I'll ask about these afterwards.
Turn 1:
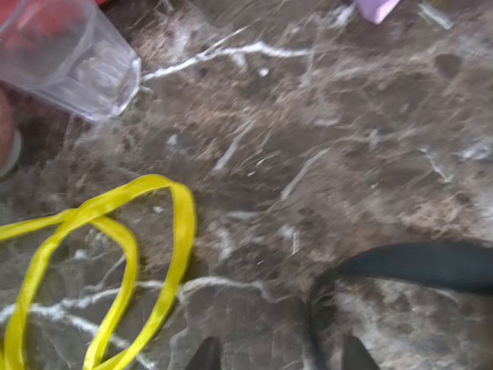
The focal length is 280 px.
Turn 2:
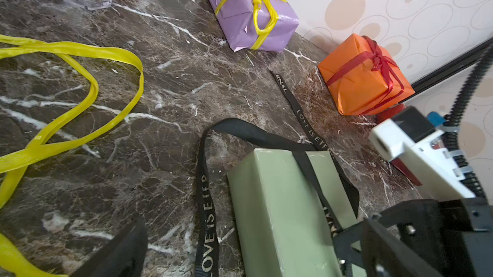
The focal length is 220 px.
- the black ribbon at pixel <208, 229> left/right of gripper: left
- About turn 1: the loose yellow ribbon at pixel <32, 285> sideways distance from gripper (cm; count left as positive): +18.3
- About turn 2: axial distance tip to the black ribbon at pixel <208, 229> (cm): 8.6
